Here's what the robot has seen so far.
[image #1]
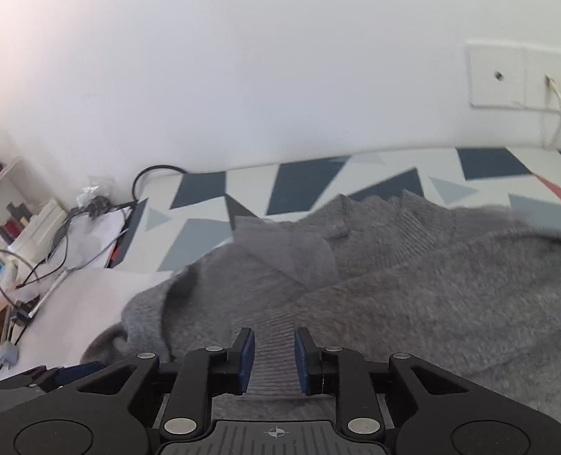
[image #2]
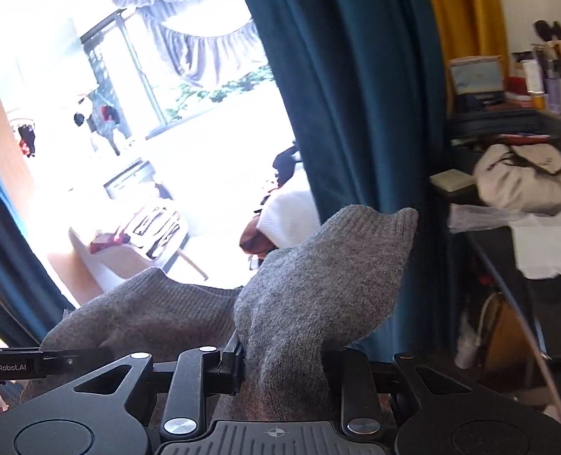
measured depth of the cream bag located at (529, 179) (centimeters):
36.7
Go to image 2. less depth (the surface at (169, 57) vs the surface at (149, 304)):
surface at (149, 304)
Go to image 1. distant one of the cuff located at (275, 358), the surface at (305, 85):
surface at (305, 85)
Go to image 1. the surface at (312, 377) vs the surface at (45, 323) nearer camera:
surface at (312, 377)
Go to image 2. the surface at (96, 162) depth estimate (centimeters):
231.6
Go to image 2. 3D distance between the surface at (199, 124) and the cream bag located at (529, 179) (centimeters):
225.7
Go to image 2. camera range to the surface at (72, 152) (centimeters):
210.1
